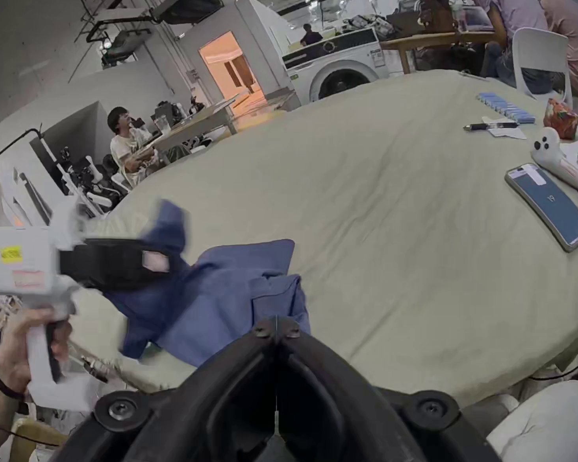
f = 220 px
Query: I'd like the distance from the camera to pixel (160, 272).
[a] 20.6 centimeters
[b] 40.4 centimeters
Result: [a]
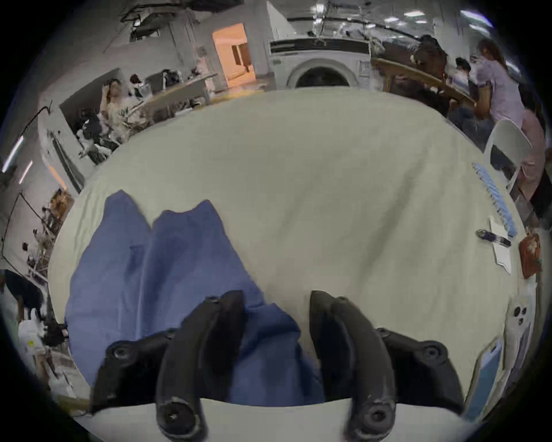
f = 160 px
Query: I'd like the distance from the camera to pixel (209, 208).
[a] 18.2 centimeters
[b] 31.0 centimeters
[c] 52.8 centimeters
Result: [a]
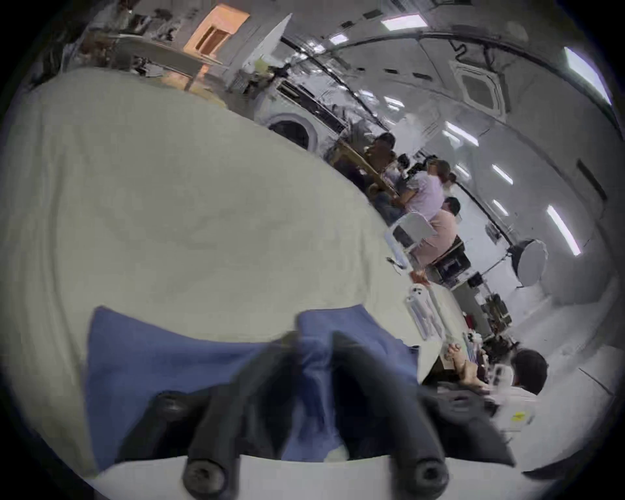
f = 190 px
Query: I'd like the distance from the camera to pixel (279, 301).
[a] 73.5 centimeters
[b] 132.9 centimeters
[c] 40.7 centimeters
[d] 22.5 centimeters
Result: [d]
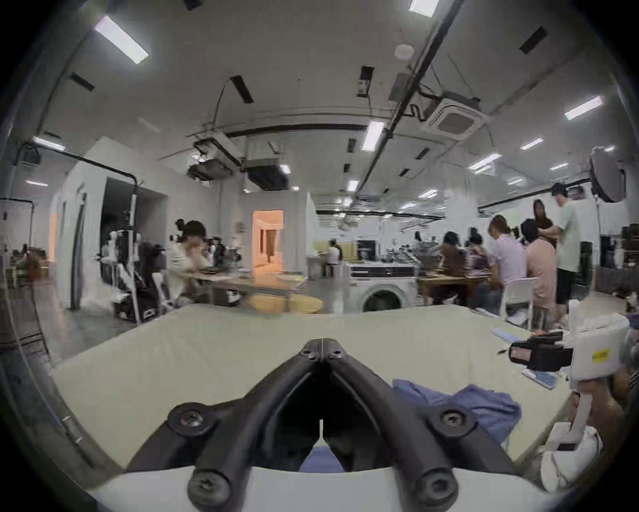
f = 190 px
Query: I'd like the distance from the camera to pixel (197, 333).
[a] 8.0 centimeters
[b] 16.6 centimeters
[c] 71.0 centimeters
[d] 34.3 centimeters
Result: [c]
